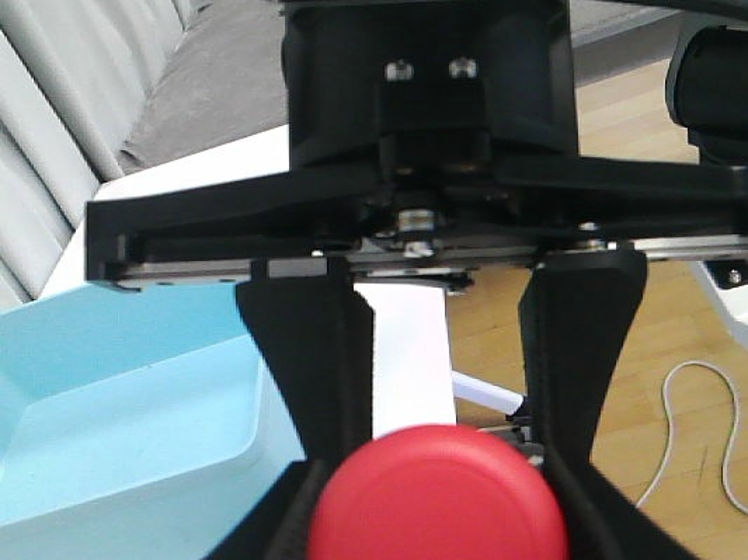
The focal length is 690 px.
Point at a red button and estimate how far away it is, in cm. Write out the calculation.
Pixel: (438, 538)
Edge pixels: (309, 548), (566, 548)
Size in the image = 566 − 309 = 257 px
Physical size ≈ 3.9 cm
Depth = focal length × physical size / size in the image = 690 × 3.9 / 257 = 10.5 cm
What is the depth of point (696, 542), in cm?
111.6
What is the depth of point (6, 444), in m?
0.594
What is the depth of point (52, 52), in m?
0.952
